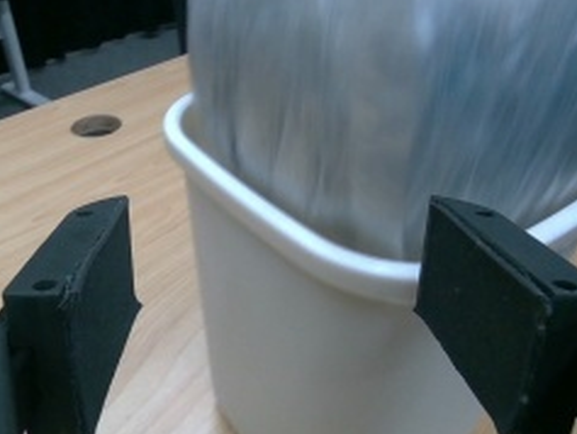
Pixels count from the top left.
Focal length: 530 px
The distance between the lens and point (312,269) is 0.134 m.
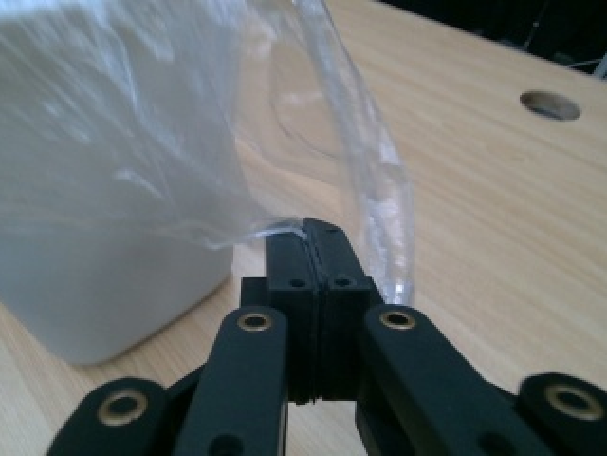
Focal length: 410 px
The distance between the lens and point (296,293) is 0.080 m.
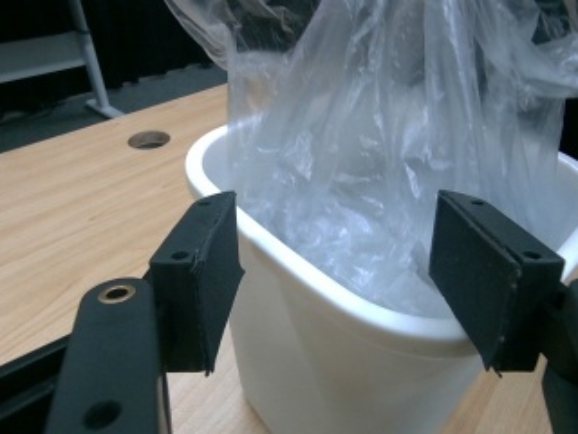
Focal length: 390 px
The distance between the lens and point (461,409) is 0.227 m.
